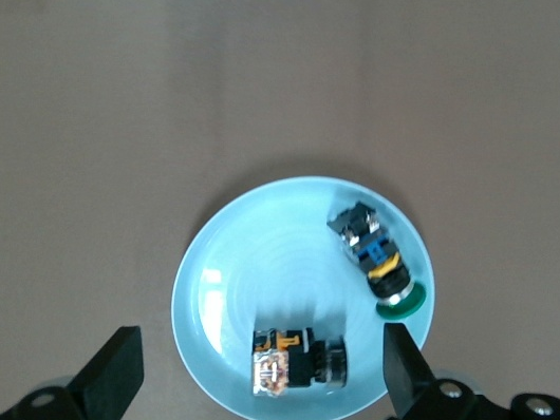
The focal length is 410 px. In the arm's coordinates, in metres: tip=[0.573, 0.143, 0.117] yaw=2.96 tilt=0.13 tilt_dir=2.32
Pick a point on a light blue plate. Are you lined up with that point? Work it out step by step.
Light blue plate: at (267, 265)
Spot straight below the gripper: (257, 239)
Gap right in the image: about 0.007 m
Gap up in the image: about -0.020 m
Image right, in the arm's axes = (cos(yaw), sin(yaw)) = (cos(2.96), sin(2.96)) = (-0.984, 0.181)
Image up, in the arm's axes = (-sin(yaw), cos(yaw)) = (-0.181, -0.984)
Move = gap right * image right + gap up * image up = 0.007 * (-0.984, 0.181) + (-0.020) * (-0.181, -0.984) = (-0.003, 0.021) m
New position = tip + move = (0.573, 0.143) + (-0.003, 0.021) = (0.570, 0.164) m
Length of the move = sqrt((-0.003)^2 + 0.021^2) = 0.021 m
Lined up (within 0.02 m)? 0.021 >= 0.02, so no
